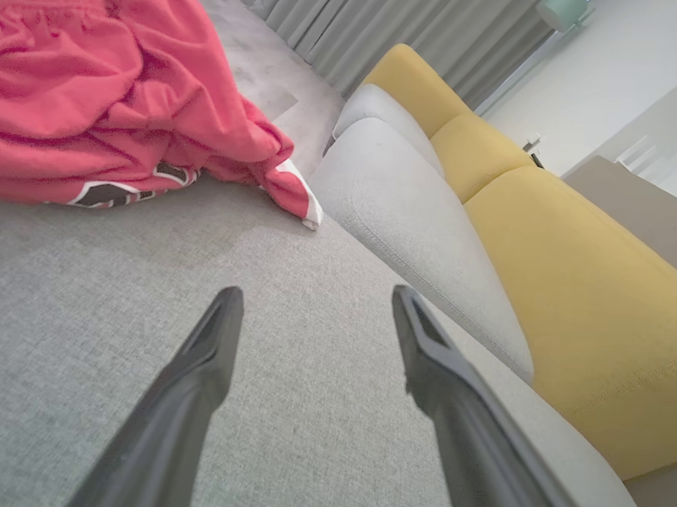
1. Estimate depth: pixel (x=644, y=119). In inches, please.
66.4 inches.
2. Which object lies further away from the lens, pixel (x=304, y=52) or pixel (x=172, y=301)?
Pixel (x=304, y=52).
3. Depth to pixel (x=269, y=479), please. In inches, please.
6.7 inches.
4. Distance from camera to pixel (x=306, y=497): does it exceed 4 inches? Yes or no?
Yes.
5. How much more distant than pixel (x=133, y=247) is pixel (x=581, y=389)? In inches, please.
22.5 inches.
